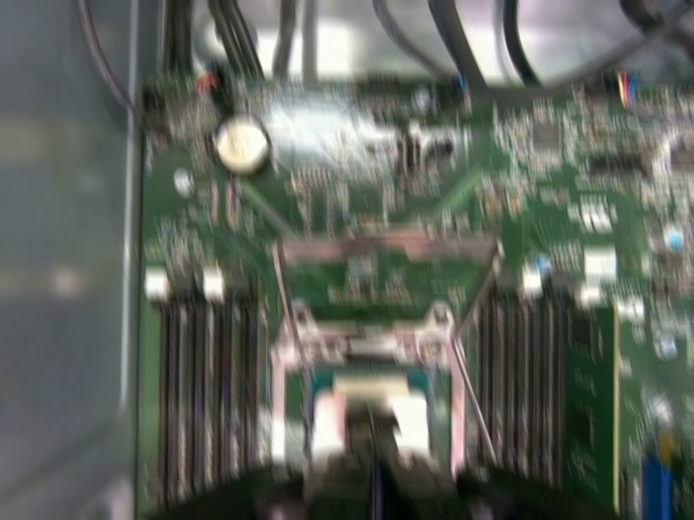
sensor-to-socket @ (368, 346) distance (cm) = 16.7
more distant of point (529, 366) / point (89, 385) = point (529, 366)
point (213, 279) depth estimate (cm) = 15.2
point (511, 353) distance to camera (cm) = 17.1
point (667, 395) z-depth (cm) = 17.5
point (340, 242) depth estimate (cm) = 17.2
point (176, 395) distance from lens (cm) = 16.7
